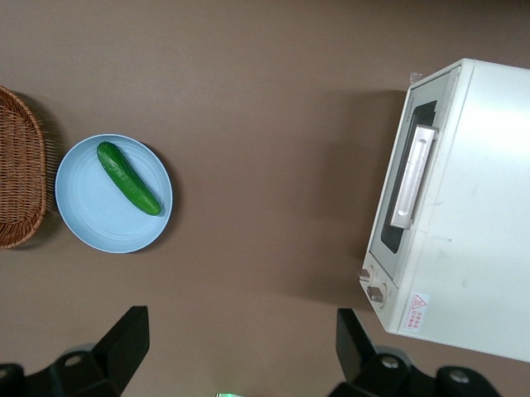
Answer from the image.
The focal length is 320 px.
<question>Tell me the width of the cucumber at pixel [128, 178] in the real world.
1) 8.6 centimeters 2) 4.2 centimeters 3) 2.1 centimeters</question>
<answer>2</answer>
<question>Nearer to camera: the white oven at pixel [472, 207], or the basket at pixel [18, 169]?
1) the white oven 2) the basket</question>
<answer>1</answer>
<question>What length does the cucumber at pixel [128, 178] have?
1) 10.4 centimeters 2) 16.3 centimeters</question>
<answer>2</answer>
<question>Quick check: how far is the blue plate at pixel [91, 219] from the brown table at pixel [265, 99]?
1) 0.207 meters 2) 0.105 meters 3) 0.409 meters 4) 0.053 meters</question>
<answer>3</answer>
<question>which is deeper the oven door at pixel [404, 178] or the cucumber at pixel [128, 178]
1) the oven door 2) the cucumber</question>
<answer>2</answer>
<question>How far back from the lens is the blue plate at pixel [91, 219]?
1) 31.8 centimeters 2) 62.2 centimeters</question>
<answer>2</answer>
